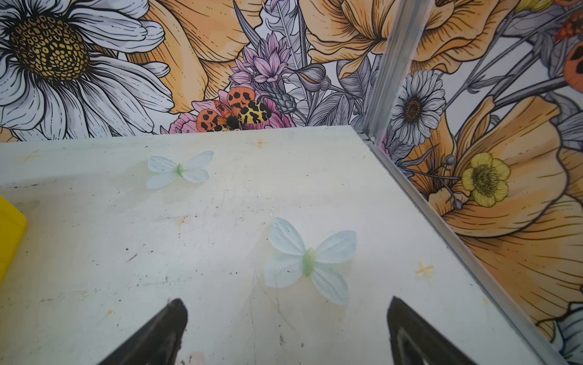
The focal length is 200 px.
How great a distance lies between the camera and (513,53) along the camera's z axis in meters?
0.232

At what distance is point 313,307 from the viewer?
0.192 metres

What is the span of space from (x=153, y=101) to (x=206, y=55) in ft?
0.428

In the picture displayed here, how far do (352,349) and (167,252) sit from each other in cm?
20.4

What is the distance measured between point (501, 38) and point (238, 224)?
14.82 inches

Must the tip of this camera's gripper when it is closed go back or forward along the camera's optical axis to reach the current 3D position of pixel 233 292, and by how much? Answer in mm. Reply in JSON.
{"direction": "forward", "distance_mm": 104}

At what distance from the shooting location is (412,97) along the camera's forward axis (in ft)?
1.240

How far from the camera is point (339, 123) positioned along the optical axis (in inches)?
18.72

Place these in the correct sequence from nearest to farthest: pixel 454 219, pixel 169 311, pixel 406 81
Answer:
pixel 169 311
pixel 454 219
pixel 406 81

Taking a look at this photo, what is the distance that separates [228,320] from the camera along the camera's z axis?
0.597ft

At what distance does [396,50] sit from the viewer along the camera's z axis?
380mm

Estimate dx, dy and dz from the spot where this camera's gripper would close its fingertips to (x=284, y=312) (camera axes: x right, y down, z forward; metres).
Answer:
(-0.001, 0.053, 0.094)

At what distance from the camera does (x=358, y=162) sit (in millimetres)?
355

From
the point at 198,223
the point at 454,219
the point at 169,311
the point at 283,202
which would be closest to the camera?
the point at 169,311

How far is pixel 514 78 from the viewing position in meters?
0.233

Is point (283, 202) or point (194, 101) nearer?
point (283, 202)

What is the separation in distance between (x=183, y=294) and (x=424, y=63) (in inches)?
18.54

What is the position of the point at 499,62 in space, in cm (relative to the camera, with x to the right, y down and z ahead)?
(25.5, -14.6, 24.5)

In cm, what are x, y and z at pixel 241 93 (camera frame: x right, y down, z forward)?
(-8.9, -18.1, 40.1)

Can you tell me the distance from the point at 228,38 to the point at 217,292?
1.187 ft

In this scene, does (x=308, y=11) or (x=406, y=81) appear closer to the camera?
(x=308, y=11)

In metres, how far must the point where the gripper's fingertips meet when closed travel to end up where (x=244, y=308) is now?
0.113

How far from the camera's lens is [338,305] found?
194mm

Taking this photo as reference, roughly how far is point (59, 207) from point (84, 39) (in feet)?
0.790

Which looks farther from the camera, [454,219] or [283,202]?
[454,219]

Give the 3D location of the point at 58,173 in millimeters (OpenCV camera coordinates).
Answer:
(-349, -28, 312)

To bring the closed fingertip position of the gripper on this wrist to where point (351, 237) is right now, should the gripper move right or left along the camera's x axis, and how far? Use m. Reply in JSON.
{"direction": "right", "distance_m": 0.081}
